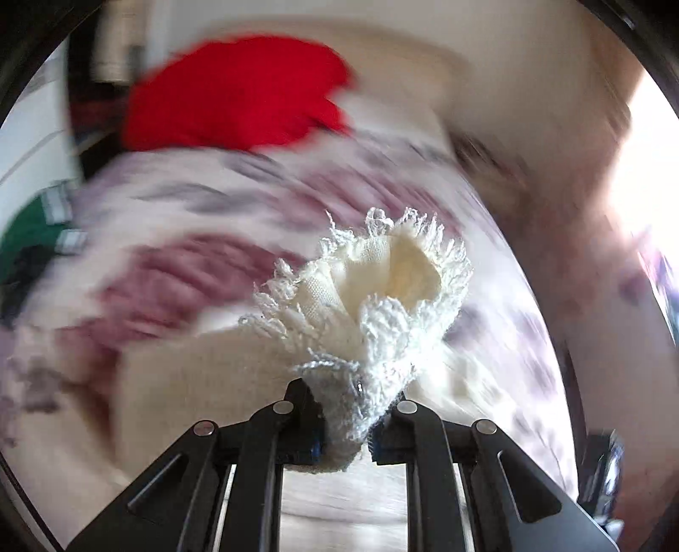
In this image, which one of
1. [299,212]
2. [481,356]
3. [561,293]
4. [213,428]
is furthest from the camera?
[561,293]

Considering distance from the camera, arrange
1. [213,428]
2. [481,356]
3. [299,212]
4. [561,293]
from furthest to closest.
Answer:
[561,293] > [299,212] > [481,356] > [213,428]

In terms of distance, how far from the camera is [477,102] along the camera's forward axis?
1.05 m

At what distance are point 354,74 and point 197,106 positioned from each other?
79.0 centimetres

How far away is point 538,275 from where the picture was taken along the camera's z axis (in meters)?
1.11

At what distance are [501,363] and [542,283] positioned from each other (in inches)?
41.59

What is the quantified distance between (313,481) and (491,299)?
0.46 meters

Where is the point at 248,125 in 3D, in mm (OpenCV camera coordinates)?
(-273, -481, 633)

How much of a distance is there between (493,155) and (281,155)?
132.1cm

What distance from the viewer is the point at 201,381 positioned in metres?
0.26

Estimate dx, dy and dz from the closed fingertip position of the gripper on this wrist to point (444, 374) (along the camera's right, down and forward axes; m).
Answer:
(0.142, 0.083, 0.195)

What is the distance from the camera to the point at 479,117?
111.6 centimetres

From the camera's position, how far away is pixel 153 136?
606 mm

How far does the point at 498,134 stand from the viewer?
1.17 m

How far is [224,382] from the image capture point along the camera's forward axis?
26.1 cm

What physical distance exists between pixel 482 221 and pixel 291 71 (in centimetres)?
83.6

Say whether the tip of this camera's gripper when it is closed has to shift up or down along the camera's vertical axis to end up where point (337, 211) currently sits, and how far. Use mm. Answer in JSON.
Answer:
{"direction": "up", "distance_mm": 203}

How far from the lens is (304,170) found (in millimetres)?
655

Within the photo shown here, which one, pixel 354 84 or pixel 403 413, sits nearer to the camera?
pixel 403 413

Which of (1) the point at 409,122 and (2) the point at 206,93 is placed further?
(1) the point at 409,122

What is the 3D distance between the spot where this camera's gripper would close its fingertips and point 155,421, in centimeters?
25.0

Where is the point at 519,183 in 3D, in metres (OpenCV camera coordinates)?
(1.009, -0.590, 1.143)

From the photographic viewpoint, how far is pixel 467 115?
43.91 inches

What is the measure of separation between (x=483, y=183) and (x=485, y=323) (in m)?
1.07

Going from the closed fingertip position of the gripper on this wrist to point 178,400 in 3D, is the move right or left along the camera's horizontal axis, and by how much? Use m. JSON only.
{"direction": "left", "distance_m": 0.184}

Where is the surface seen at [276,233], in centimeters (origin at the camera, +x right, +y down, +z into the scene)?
(-12.3, -10.4, 48.0)

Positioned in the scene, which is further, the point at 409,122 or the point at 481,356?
the point at 409,122
